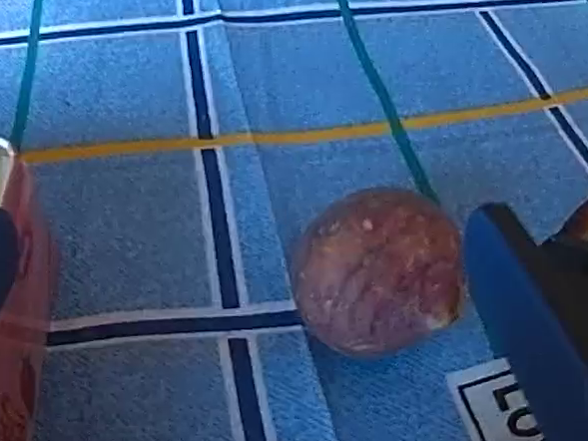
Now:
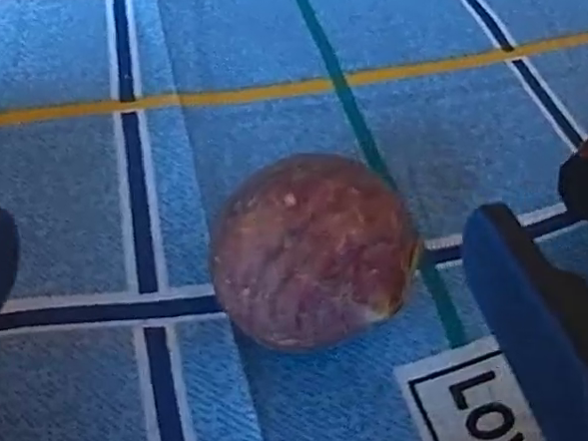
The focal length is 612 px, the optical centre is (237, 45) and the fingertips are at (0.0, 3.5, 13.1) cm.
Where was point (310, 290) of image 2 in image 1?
[385, 301]
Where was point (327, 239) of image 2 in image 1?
[399, 257]
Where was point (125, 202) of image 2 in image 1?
[207, 228]
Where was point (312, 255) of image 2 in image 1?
[386, 272]
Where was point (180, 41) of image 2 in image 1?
[251, 85]
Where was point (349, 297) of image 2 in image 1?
[416, 308]
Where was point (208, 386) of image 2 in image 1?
[286, 389]
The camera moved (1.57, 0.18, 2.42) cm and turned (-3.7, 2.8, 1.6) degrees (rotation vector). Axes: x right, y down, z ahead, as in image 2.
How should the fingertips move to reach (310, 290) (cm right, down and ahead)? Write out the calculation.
Same point in image 1: (385, 301)
Lens distortion: too large to triangulate
Depth by eye ~ 11.9 cm
Right of the camera ~ 1.5 cm
Down from the camera ~ 5.1 cm
From the fingertips = (right, down, depth) - fingertips = (1.5, 5.1, 11.9) - (0.0, 3.5, 13.1) = (1.5, 1.6, -1.2) cm
Would the fingertips close on that exact spot? maybe
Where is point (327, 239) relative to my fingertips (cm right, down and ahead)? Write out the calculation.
Same point in image 1: (399, 257)
Lens distortion: too large to triangulate
Depth by eye ~ 12.4 cm
Right of the camera ~ 1.9 cm
Down from the camera ~ 4.1 cm
From the fingertips = (right, down, depth) - fingertips = (1.9, 4.1, 12.4) - (0.0, 3.5, 13.1) = (1.9, 0.6, -0.7) cm
Would the fingertips close on that exact spot? yes
